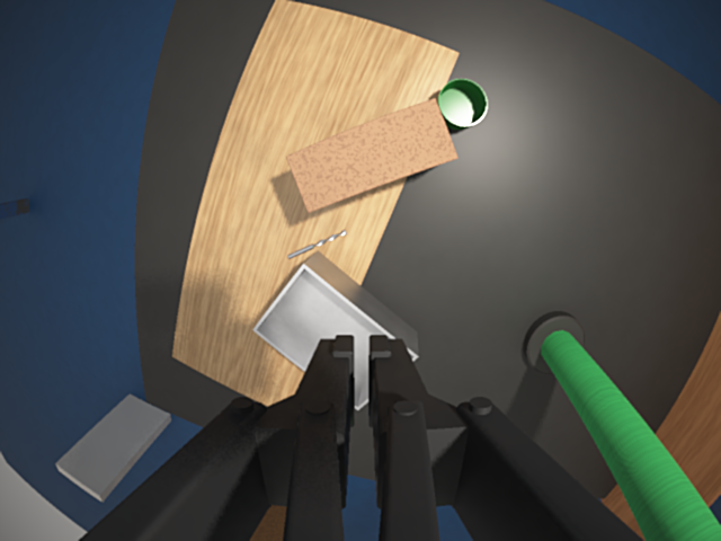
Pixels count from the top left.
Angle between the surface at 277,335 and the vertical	0 degrees
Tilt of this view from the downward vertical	18 degrees
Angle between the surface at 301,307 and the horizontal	0 degrees
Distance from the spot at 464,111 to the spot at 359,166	17 cm
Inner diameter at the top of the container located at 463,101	5 cm
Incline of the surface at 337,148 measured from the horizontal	0 degrees
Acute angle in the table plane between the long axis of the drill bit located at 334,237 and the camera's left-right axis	24 degrees
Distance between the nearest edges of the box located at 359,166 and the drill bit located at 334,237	4 cm
